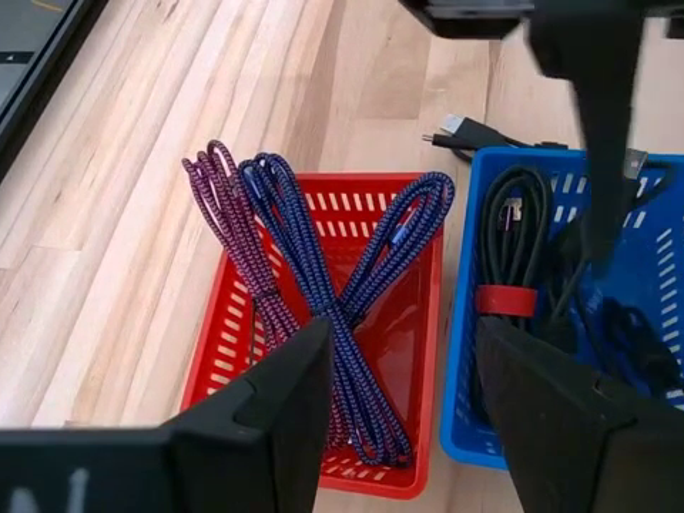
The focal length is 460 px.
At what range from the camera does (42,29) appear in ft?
7.069

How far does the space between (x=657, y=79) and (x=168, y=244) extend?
353 mm

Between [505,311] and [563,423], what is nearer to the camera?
[563,423]

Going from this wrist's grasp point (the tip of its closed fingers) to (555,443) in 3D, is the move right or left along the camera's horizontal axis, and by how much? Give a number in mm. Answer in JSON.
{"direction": "right", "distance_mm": 17}

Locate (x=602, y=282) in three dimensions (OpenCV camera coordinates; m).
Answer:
(0.144, 0.014, 0.246)

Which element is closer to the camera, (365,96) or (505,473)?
(505,473)

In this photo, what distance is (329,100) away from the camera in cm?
35.6

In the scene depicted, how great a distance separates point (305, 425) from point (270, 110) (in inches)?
12.87

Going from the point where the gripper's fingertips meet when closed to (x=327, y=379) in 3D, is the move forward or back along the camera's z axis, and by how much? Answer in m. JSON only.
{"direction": "back", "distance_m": 0.019}

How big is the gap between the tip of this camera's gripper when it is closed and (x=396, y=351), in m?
0.153

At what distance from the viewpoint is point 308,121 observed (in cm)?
35.1

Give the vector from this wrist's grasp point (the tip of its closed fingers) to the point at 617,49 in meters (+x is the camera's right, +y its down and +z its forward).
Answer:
(0.055, -0.073, 0.006)

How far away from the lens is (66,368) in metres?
0.305

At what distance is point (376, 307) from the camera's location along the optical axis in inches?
10.67

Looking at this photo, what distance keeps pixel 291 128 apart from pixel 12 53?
2.407 m

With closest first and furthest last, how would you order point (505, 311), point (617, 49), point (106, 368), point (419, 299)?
1. point (617, 49)
2. point (505, 311)
3. point (419, 299)
4. point (106, 368)

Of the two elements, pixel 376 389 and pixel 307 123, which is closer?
pixel 376 389

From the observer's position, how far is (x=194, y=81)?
401mm

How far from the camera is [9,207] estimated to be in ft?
1.258

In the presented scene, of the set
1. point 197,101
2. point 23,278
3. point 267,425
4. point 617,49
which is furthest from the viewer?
point 197,101

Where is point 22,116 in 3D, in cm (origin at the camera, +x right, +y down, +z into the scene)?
(-28.0, -12.3, 41.8)

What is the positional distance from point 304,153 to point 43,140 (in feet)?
0.798

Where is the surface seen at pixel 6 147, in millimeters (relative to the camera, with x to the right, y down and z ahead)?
(-286, -93, 408)

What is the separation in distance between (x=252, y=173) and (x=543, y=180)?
145mm

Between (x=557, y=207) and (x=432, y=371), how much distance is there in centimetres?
12.1

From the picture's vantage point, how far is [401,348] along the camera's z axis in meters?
0.257

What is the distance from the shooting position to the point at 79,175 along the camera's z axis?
1.252 feet
